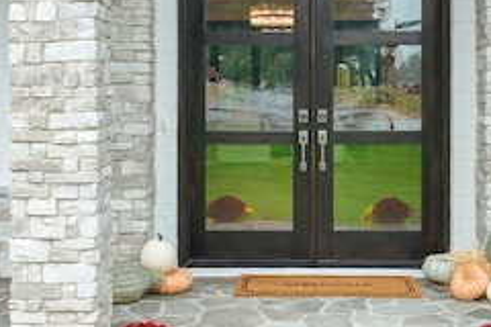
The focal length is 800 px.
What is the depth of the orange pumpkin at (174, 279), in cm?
502.7
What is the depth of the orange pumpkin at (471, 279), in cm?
486.3
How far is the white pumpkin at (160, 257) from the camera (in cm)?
509.4
